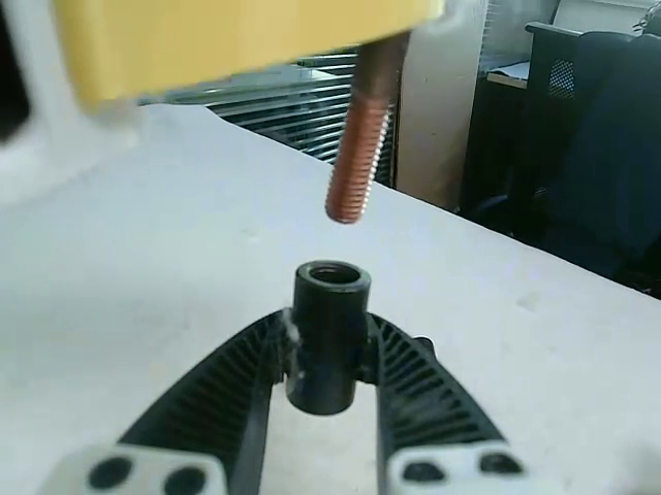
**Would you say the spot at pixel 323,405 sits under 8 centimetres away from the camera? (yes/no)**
No

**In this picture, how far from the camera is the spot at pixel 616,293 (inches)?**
Depth: 15.4 inches.

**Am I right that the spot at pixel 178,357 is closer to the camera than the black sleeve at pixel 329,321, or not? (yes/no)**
No

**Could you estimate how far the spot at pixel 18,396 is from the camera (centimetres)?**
I'd say 24.3 centimetres.

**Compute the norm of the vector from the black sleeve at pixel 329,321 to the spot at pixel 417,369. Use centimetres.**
Around 2.7 centimetres.

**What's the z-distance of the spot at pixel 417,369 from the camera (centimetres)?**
The spot at pixel 417,369 sits about 10.5 centimetres away.

